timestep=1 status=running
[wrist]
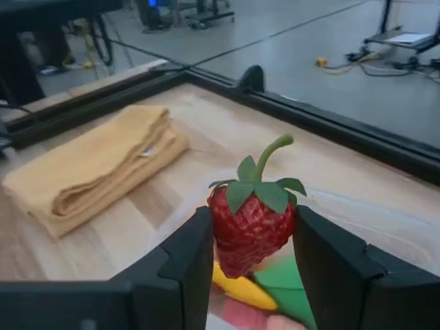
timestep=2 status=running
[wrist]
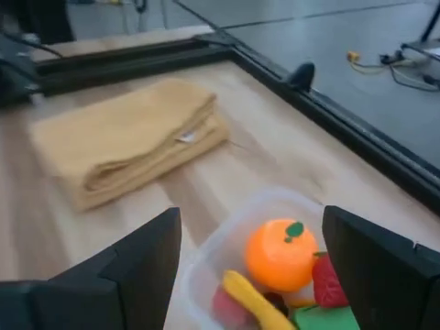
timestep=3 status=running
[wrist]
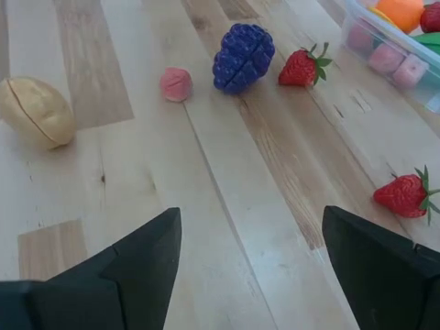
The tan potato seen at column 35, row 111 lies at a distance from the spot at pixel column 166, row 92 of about 0.3 feet.
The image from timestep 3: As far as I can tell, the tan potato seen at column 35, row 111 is 0.6 feet from the camera.
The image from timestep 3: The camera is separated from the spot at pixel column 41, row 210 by 0.6 feet.
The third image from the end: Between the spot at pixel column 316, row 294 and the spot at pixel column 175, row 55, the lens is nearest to the spot at pixel column 316, row 294.
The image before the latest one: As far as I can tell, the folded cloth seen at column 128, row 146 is 1.0 feet from the camera.
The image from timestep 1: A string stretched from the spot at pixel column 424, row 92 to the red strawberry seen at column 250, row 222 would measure 8.6 feet.
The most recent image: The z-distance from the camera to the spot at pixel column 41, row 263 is 0.6 feet.
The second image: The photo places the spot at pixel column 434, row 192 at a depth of 1.0 feet.
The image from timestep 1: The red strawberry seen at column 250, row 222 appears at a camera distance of 0.3 feet.
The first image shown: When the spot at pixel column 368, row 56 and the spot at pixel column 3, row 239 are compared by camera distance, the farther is the spot at pixel column 368, row 56.
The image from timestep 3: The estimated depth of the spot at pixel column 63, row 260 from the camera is 0.6 feet.
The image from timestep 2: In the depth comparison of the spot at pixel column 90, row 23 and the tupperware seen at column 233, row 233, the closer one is the tupperware seen at column 233, row 233.
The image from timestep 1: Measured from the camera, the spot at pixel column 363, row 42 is 9.7 feet away.
